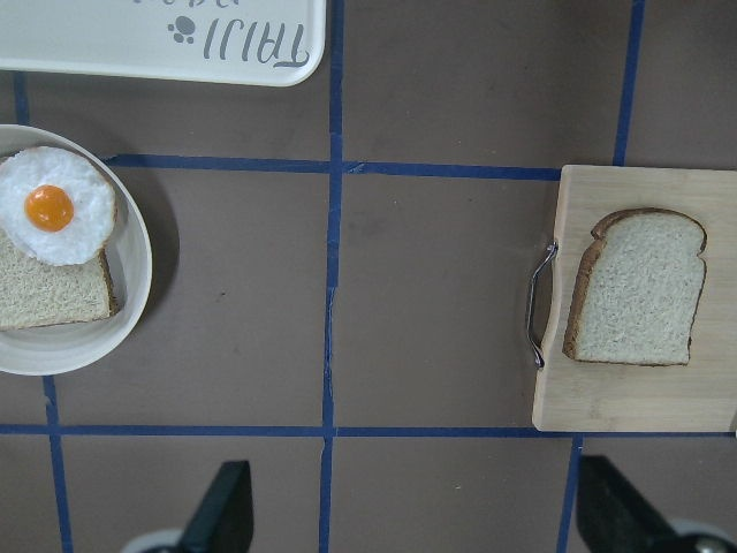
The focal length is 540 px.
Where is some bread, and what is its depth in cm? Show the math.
Pixel: (640, 275)
Edges: (624, 362), (654, 208)
Apparent size = √((654 − 624)² + (362 − 208)²) = 157 px
Physical size ≈ 13.2 cm
Depth = focal length × physical size ÷ apparent size = 540 × 13.2 ÷ 157 = 45.4 cm
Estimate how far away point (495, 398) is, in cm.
49.1
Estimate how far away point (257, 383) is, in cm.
47.5
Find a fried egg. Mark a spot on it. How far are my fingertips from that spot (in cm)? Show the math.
Where the fingertips would meet: pixel (410, 469), depth ≈ 16.0 cm
Fried egg: pixel (58, 202), depth ≈ 40.1 cm
Ahead = object depth − fingertip depth = 40.1 − 16.0 = 24.1 cm
Right of the fingertips ≈ -24.7 cm
Down from the fingertips ≈ -11.3 cm
Straight-line distance = √(ahead² + right² + down²) = √(24.1² + (-24.7)² + (-11.3)²) = 36.3 cm
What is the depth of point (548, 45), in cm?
42.4
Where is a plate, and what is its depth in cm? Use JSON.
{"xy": [60, 348], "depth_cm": 44.4}
